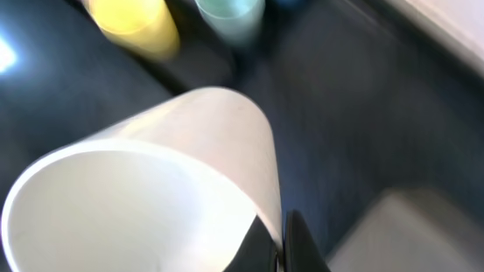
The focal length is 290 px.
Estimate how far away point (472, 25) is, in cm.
33.0
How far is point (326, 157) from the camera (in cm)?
36.5
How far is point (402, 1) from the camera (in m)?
0.352
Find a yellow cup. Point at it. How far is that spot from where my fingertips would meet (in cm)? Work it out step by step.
Where the fingertips would meet: pixel (279, 225), depth ≈ 9.7 cm
Yellow cup: pixel (127, 8), depth ≈ 30.9 cm
Ahead = object depth − fingertip depth = 30.9 − 9.7 = 21.2 cm
Right of the fingertips ≈ -16.4 cm
Down from the fingertips ≈ -16.0 cm
Total distance = √(ahead² + right² + down²) = √(21.2² + (-16.4)² + (-16.0)²) = 31.2 cm
